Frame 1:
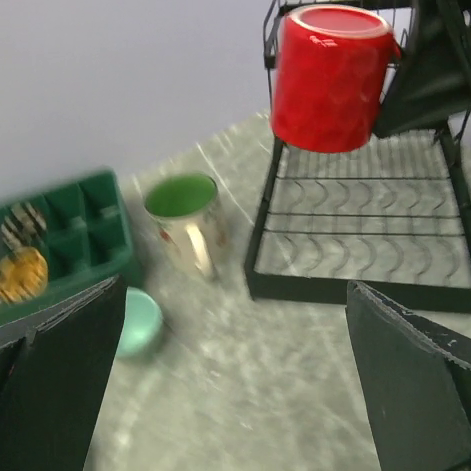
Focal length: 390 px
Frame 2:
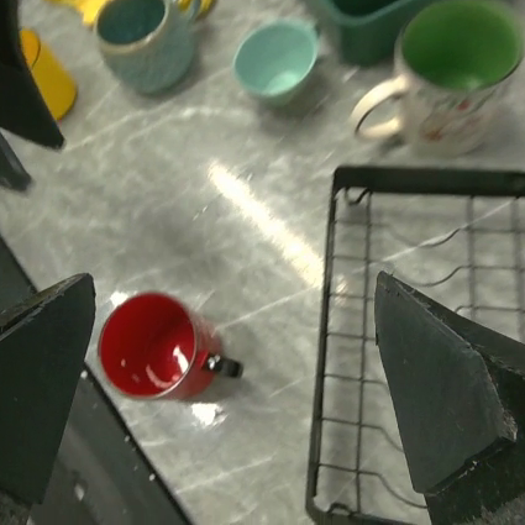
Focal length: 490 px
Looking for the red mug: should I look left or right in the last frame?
Left.
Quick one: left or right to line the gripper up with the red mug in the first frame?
Right.
